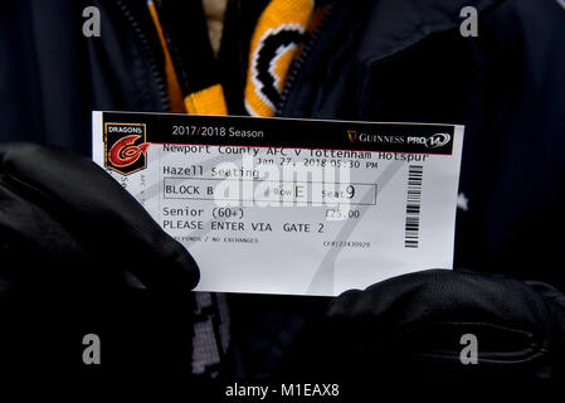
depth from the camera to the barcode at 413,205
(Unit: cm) 32.5 centimetres.
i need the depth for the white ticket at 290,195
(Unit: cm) 32.2 centimetres.
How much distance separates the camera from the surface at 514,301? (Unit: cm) 31.2 centimetres.
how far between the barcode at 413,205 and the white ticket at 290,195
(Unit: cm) 5.1 centimetres.
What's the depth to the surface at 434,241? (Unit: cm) 32.8 centimetres.
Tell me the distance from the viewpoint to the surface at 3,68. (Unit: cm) 34.3 centimetres.
